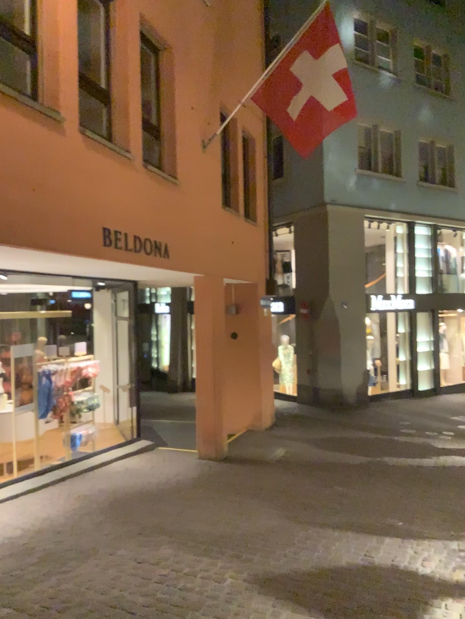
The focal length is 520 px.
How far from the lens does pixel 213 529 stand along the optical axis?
4.34 meters

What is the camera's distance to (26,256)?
4.03 m

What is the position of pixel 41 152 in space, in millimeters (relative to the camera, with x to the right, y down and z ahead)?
(-1439, -1139, 3930)

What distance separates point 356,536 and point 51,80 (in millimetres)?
4457

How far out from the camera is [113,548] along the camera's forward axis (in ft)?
12.8

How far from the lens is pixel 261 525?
4.47 meters

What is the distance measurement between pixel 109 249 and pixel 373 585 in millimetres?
3357

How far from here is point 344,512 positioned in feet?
15.7

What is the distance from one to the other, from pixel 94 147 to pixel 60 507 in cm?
329

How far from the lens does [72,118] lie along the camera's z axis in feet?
14.2

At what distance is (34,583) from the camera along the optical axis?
132 inches

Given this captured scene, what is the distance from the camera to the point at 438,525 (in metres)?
4.54

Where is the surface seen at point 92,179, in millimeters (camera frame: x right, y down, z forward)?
(-1222, -1087, 4555)

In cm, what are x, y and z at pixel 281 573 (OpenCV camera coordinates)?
(35, 190, 364)

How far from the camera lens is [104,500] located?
4.98m
